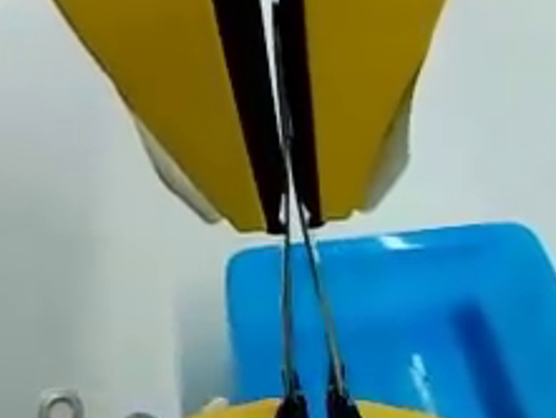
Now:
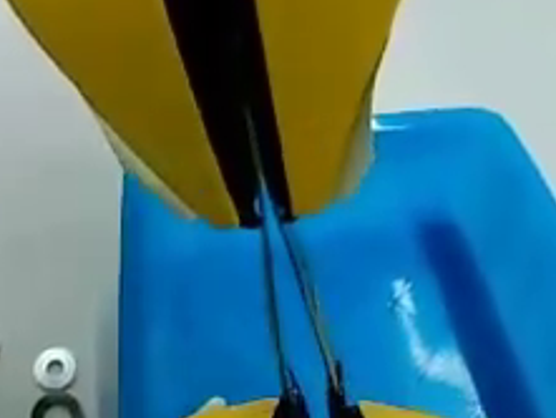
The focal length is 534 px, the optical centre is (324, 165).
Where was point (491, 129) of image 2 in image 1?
[516, 237]
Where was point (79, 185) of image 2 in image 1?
[146, 257]
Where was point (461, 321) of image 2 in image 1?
[486, 393]
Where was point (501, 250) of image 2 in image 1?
[523, 339]
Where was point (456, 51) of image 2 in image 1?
[479, 141]
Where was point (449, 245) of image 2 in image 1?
[476, 329]
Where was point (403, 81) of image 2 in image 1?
[434, 171]
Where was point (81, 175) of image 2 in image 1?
[147, 247]
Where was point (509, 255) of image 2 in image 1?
[530, 344]
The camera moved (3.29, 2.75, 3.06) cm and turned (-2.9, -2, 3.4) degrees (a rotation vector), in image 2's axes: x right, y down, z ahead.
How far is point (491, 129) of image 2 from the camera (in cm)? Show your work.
In image 1: (516, 237)
Lens distortion: too large to triangulate
Depth by eye ≈ 16.7 cm
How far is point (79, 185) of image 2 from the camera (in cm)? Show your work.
In image 1: (146, 257)
Lens distortion: too large to triangulate
Depth by eye ≈ 21.3 cm
